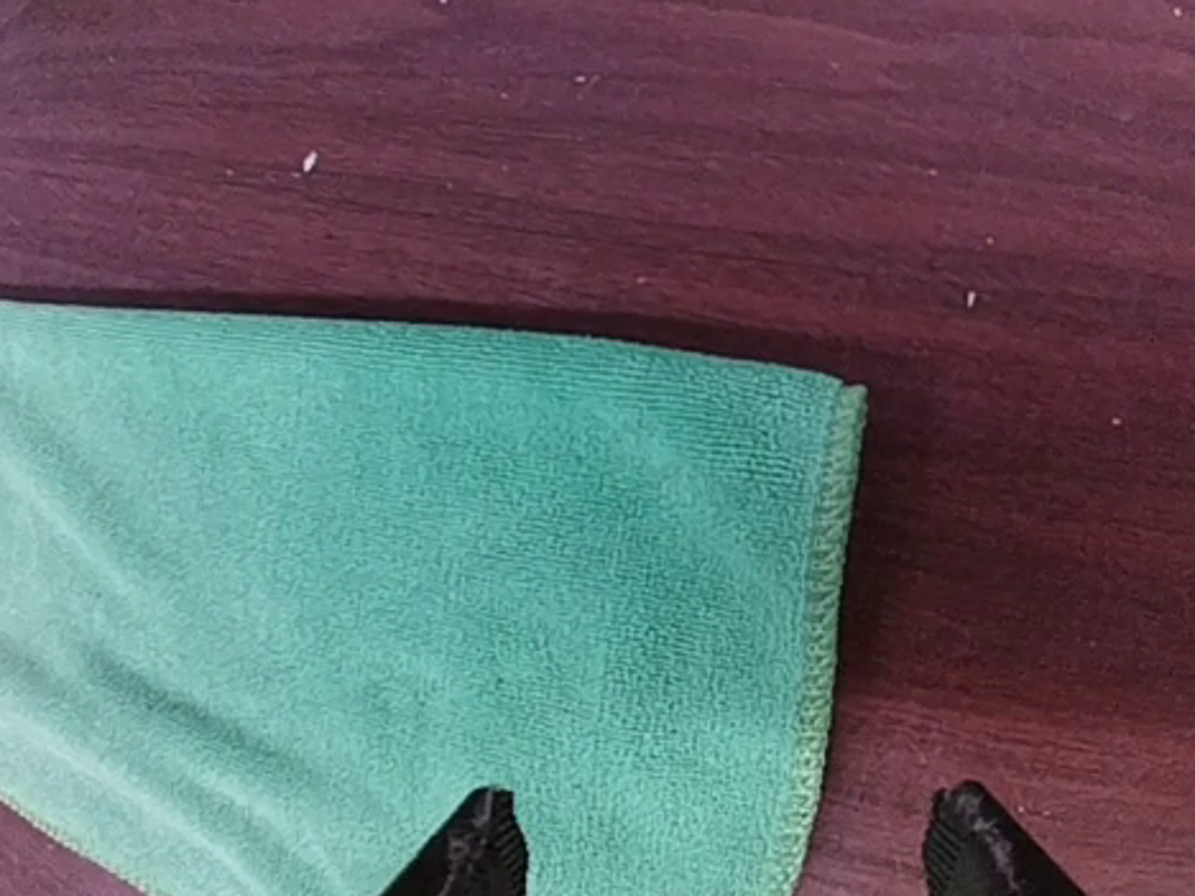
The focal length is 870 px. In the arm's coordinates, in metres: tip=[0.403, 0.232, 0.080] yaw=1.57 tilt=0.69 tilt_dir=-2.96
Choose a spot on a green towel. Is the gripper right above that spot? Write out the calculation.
Green towel: pixel (248, 588)
Spot straight below the gripper: (775, 748)
Gap right in the image ≈ -0.117 m
Gap up in the image ≈ 0.028 m
Image right, in the arm's axes = (cos(yaw), sin(yaw)) = (cos(1.57), sin(1.57)) = (0.001, 1.000)
Image up, in the arm's axes = (-sin(yaw), cos(yaw)) = (-1.000, 0.001)
Move = gap right × image right + gap up × image up = -0.117 × (0.001, 1.000) + 0.028 × (-1.000, 0.001) = (-0.028, -0.117) m
Goal = tip + move = (0.403, 0.232) + (-0.028, -0.117) = (0.375, 0.115) m
Length of the move = √((-0.028)² + (-0.117)²) = 0.120 m
Lined up (within 0.02 m)? 0.120 ≥ 0.02, so no
